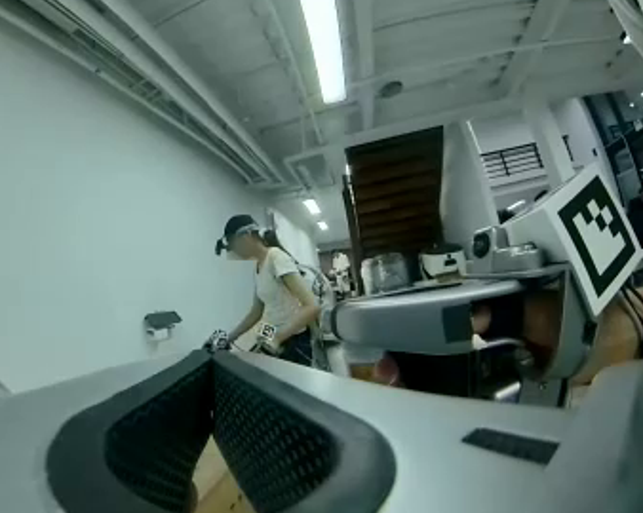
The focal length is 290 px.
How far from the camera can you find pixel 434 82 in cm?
258.8

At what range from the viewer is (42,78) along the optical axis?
2.528ft

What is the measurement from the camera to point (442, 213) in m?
4.399

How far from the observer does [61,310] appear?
0.907 metres

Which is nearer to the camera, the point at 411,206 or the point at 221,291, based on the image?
the point at 221,291

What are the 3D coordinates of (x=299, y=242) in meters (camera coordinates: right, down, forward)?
(-0.351, -0.232, 4.880)

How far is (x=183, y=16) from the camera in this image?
4.149 ft

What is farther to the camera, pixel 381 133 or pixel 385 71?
pixel 381 133

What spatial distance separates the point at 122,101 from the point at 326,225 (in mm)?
4024

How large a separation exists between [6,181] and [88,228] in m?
0.477

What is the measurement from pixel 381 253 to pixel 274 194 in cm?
187.1

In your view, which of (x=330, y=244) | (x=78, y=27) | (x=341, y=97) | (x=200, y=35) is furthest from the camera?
(x=330, y=244)

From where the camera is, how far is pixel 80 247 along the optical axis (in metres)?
1.035

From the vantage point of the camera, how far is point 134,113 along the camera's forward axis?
148.2cm

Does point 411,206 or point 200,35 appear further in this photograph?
point 411,206

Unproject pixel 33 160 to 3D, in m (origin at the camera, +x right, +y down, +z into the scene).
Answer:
(-1.198, -0.392, 0.768)

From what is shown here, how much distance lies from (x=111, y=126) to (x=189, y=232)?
1016 millimetres

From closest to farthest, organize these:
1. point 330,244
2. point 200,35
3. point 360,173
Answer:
1. point 200,35
2. point 360,173
3. point 330,244

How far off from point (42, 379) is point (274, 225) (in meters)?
3.628

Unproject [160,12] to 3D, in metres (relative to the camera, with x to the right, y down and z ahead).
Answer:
(-0.845, -1.493, 1.175)

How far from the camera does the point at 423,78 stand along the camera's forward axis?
2479 millimetres

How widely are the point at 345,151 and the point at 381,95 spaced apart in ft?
4.181

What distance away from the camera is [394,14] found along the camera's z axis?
1672 millimetres
